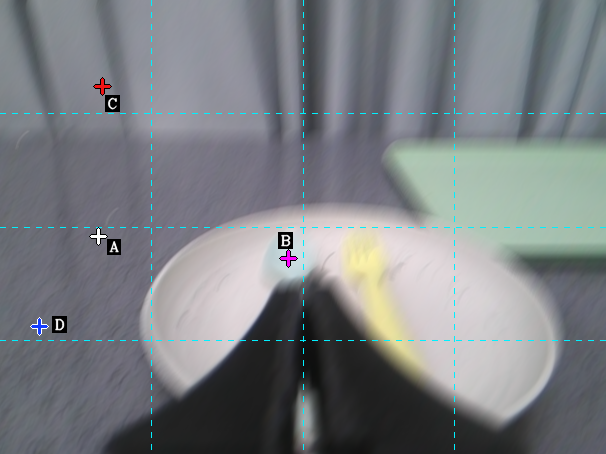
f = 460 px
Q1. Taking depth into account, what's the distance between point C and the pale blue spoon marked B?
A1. 43.4 cm.

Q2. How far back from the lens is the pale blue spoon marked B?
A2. 30.4 cm.

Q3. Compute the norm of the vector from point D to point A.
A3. 11.1 cm.

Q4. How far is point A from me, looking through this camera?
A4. 35.5 cm.

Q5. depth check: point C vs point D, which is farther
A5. Point C.

